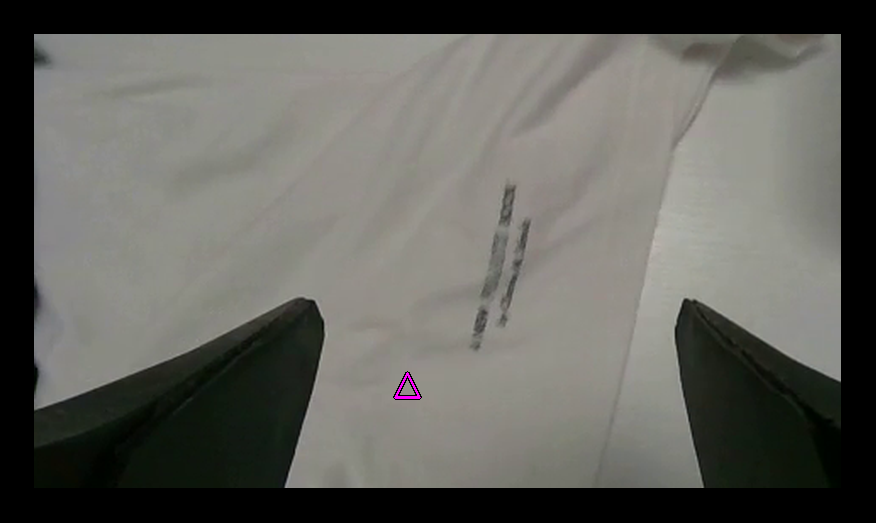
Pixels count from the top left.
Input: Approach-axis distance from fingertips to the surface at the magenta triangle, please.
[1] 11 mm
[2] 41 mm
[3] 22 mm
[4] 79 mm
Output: [4] 79 mm
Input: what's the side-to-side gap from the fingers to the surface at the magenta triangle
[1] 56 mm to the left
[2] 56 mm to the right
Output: [1] 56 mm to the left
